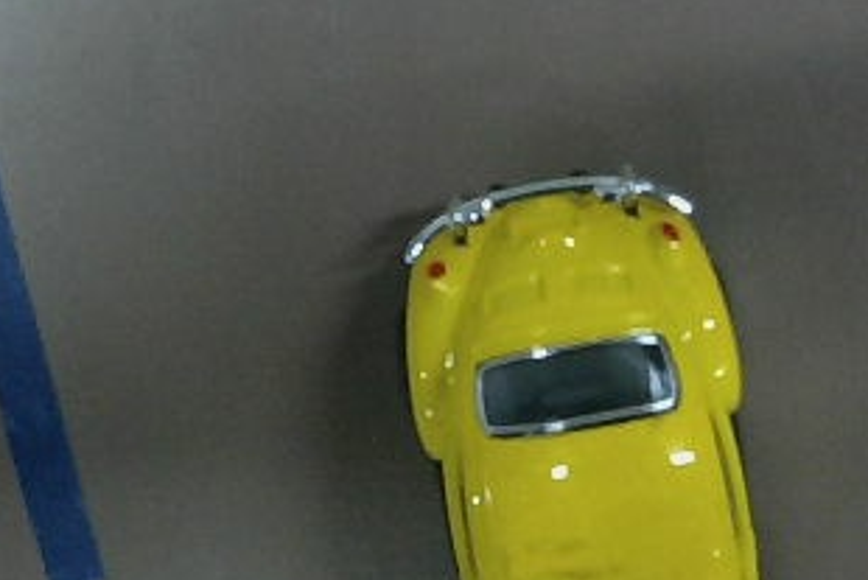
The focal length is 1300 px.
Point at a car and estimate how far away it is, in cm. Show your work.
Pixel: (572, 340)
Endpoints: (455, 547), (749, 502)
Size in the image = √((749 − 455)² + (547 − 502)²) = 297 px
Physical size ≈ 4.1 cm
Depth = focal length × physical size ÷ size in the image = 1300 × 4.1 ÷ 297 = 17.9 cm
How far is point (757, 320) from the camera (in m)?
0.200
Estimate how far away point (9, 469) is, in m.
0.214
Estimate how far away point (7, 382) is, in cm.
21.1
